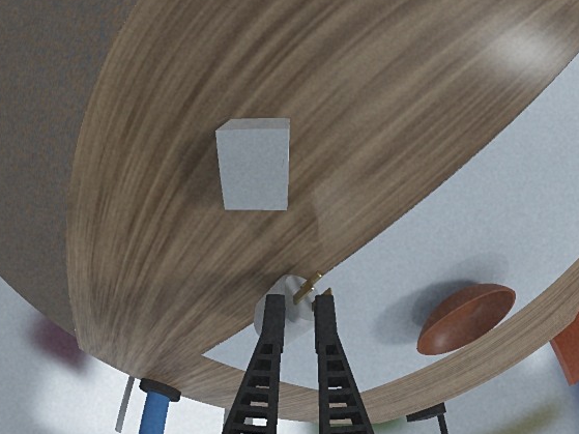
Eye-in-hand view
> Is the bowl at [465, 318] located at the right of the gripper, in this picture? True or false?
true
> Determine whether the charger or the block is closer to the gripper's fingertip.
charger
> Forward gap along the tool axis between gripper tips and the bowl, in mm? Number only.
33
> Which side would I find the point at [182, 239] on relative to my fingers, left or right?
left
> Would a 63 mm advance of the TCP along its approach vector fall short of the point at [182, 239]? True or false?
false
